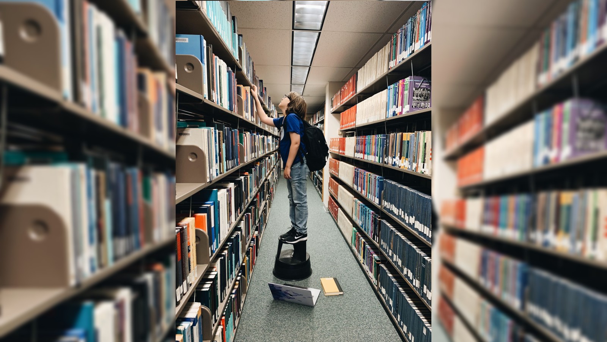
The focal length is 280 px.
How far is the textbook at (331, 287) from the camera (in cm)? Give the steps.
Edge pixels: (320, 278), (342, 294)
Actual size ≈ 22.6 cm
Apparent size = √((342 - 320)² + (294 - 278)²) = 27 px
Depth = focal length · actual size / apparent size = 280 · 22.6 / 27 = 234.4 cm
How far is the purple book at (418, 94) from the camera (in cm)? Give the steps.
Edge pixels: (418, 76), (417, 110)
Actual size ≈ 21.8 cm
Apparent size = √((418 - 417)² + (110 - 76)²) = 34 px
Depth = focal length · actual size / apparent size = 280 · 21.8 / 34 = 179.5 cm
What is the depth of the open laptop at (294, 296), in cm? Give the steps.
Edge pixels: (268, 285), (319, 293)
Actual size ≈ 36.8 cm
Apparent size = √((319 - 268)² + (293 - 285)²) = 52 px
Depth = focal length · actual size / apparent size = 280 · 36.8 / 52 = 198.2 cm
